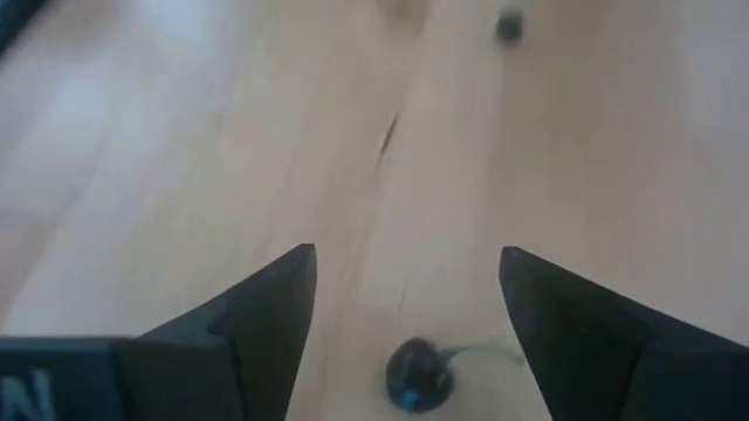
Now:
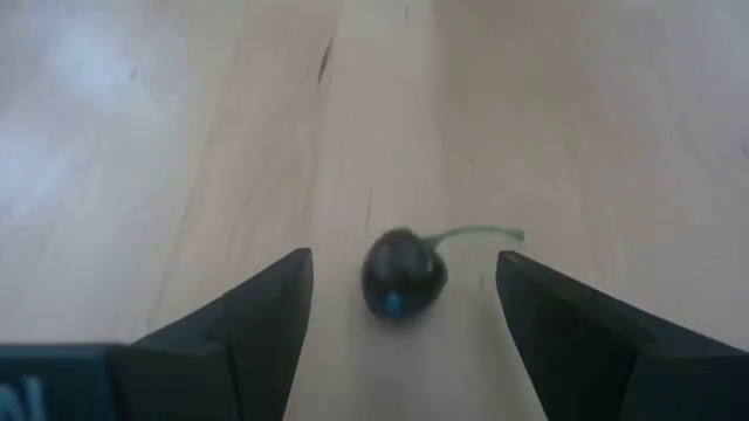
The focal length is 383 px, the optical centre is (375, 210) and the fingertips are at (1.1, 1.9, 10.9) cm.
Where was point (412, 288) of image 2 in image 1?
[427, 389]
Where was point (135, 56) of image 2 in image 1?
[225, 92]
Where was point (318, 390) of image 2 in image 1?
out of view
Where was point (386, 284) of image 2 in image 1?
[405, 385]
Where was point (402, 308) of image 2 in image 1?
[413, 405]
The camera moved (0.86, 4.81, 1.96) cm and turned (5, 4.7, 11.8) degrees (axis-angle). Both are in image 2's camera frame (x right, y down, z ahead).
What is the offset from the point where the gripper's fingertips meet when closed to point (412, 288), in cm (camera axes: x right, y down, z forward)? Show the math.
Match in image 1: (427, 389)
Lens distortion: small
Without the rotation = (427, 389) rotated by (-5, -4.7, -11.8) degrees = (437, 417)
Shift in y = 417 - 288 = 129 px
Pixels from centre = 417 - 210 = 207 px
Depth = (focal length × move down - pixels from centre × move ahead) / shift = (383 × 4.81 - 207 × 1.96) / 129 = (1842.23 - 405.72) / 129 = 1436.51 / 129 = 11.1 cm
Right of the camera = (x - centre x) × depth / focal length = (412 - 375) × 11.1 / 383 = 1.1 cm
Down from the camera = (y - centre y) × depth / focal length = (288 - 210) × 11.1 / 383 = 2.3 cm
Offset = (right, down, depth) - fingertips = (1.1, 2.3, 11.1) - (1.1, 1.9, 10.9) = (0.0, 0.4, 0.2) cm
If I closed now, would that point be between the fingertips? yes
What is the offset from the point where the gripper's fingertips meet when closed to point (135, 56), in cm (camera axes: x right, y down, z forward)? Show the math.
Match in image 1: (225, 92)
Lens distortion: small
Without the rotation = (225, 92) rotated by (-5, -4.7, -11.8) degrees = (173, 160)
Shift in y = 160 - 56 = 104 px
Pixels from centre = 160 - 210 = -50 px
Depth = (focal length × move down - pixels from centre × move ahead) / shift = (383 × 4.81 - (-50) × 1.96) / 104 = (1842.23 - (-98)) / 104 = 1940.23 / 104 = 18.7 cm
Right of the camera ≈ -11.9 cm
Down from the camera ≈ -7.6 cm
Offset = (right, down, depth) - fingertips = (-11.9, -7.6, 18.7) - (1.1, 1.9, 10.9) = (-13.0, -9.5, 7.8) cm
If I closed now, would that point be between the fingertips? no
